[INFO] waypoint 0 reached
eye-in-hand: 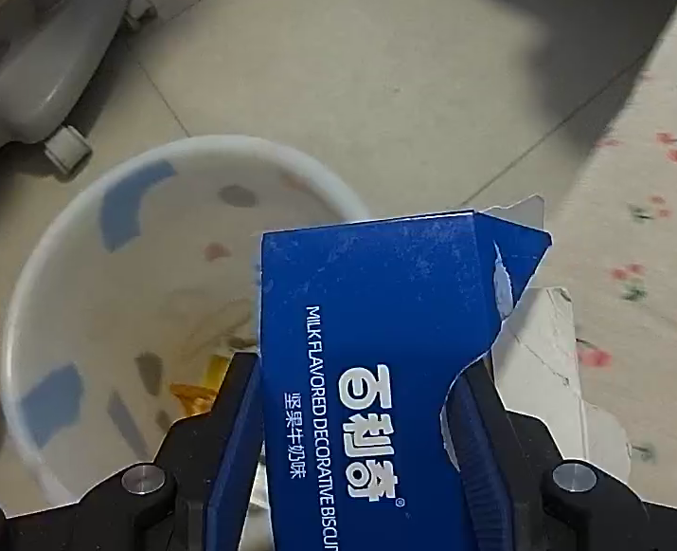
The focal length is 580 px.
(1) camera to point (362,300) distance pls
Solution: 118 millimeters.
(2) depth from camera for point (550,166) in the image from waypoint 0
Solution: 554 millimeters.
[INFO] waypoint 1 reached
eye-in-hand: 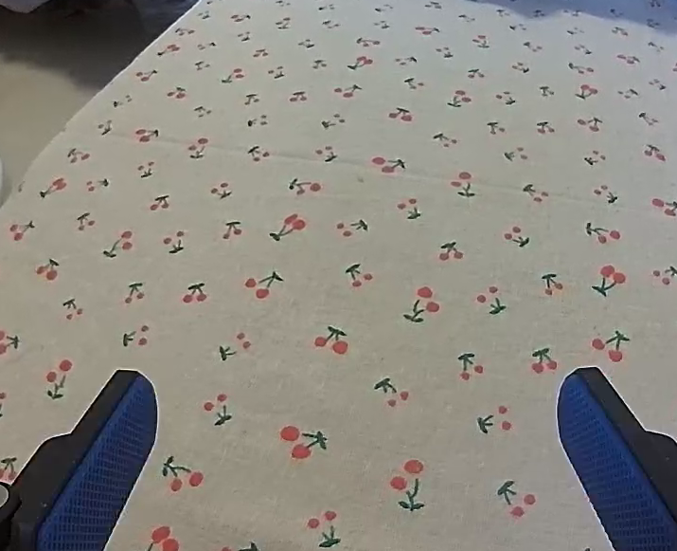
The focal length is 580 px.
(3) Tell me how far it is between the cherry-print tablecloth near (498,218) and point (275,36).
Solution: 235 millimeters.
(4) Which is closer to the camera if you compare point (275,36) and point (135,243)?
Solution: Point (135,243).
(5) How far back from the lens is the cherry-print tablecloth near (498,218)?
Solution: 273 millimeters.
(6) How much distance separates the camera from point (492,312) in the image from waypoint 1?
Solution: 238 millimeters.
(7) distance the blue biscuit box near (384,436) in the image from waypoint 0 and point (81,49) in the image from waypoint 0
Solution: 810 millimeters.
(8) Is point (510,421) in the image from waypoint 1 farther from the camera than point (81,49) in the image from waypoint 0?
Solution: Nope.
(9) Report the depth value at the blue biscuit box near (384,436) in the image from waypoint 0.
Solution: 108 millimeters.
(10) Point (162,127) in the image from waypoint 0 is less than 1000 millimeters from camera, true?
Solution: Yep.
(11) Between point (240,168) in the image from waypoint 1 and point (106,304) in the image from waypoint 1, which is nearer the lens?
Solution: Point (106,304) in the image from waypoint 1.
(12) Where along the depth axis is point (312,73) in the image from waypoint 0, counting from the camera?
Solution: 699 millimeters.
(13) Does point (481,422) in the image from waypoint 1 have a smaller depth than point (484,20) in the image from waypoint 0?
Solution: Yep.
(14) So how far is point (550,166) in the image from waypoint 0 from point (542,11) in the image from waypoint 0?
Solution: 239 millimeters.
